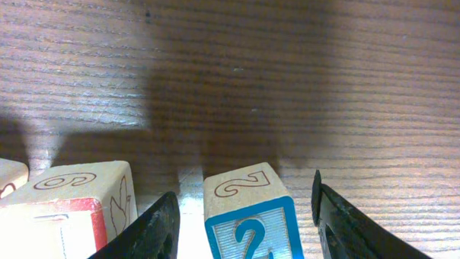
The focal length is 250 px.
1. The distance from the gripper fingertips to the cube at [251, 224] is what?
around 0.7 inches
